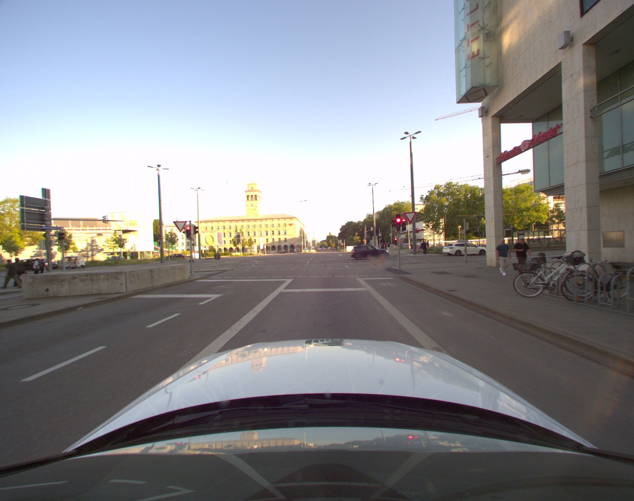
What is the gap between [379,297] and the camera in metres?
7.40

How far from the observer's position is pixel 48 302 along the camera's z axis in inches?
295

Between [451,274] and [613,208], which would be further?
[613,208]

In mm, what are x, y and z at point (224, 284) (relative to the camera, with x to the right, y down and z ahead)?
(-4337, 1582, 10639)

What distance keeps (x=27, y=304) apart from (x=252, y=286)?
22.0ft

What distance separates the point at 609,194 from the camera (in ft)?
44.7

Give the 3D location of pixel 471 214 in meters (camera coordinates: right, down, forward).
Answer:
(48.98, -11.22, 77.18)

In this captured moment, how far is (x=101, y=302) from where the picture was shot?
7.11 meters

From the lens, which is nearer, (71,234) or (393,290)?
(393,290)

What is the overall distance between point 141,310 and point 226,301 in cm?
211

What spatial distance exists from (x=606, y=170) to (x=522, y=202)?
234ft

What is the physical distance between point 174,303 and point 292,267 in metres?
11.7

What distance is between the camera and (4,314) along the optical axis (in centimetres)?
568

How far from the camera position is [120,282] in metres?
8.39

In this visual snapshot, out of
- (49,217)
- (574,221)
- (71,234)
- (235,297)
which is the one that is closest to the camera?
(235,297)

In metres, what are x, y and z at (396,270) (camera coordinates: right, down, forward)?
(4.85, 1.34, 15.31)

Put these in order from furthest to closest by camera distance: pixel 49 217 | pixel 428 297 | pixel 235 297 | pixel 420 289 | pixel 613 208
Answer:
pixel 49 217 → pixel 613 208 → pixel 420 289 → pixel 235 297 → pixel 428 297

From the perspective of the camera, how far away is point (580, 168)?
9641 mm

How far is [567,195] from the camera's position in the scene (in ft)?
33.4

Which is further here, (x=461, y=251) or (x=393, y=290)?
(x=461, y=251)

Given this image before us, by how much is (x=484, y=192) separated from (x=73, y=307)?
20.1 meters

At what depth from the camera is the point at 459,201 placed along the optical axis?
7833 centimetres

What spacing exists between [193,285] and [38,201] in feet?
69.9
